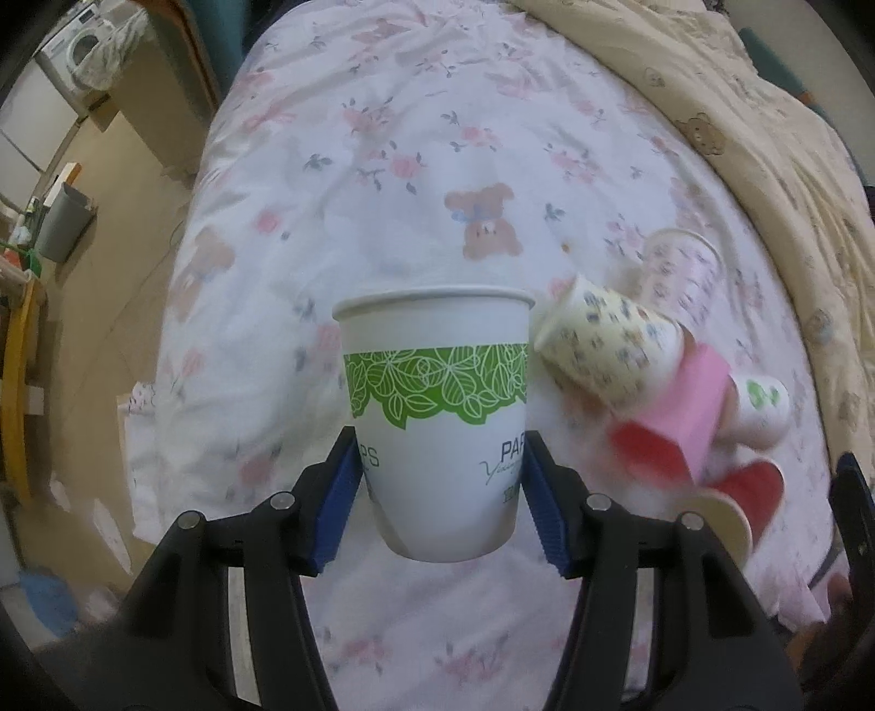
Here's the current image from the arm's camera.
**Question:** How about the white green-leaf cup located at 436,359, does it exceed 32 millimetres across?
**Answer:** yes

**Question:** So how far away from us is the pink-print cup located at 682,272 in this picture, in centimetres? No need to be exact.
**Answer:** around 17 centimetres

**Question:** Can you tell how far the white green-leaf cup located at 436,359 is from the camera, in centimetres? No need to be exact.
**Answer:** around 9 centimetres

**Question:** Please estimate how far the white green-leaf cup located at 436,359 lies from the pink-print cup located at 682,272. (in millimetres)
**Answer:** around 191 millimetres

